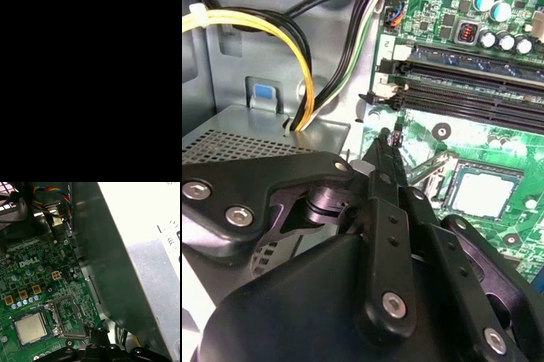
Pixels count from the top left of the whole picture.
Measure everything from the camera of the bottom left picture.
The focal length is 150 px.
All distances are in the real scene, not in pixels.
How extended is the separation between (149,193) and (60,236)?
157 millimetres

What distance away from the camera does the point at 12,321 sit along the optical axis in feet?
0.614

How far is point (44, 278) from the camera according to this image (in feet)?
0.668

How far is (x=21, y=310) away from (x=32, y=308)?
1.4 cm

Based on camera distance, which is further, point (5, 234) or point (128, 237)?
point (5, 234)

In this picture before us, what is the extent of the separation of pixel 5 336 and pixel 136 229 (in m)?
0.198

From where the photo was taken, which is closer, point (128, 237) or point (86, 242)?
point (128, 237)

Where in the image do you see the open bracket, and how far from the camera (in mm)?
(68, 317), 199 mm

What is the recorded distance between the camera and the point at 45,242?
0.209 m

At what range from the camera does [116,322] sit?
155 mm

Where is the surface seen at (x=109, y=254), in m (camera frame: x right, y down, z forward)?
(0.013, -0.011, 0.097)

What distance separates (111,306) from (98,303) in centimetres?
6.6

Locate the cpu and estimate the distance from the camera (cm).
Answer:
(31, 328), 18.7 cm

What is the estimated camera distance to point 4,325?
0.620ft

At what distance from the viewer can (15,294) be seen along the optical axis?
19.4 centimetres

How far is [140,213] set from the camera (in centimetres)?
7.4

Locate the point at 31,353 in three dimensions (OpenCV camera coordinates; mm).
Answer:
(-75, 105, 187)

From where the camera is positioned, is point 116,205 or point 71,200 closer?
point 116,205

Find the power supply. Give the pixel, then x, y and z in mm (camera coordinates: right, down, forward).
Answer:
(151,272), at (29, 0, 70)

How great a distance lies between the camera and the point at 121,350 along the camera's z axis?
0.104m
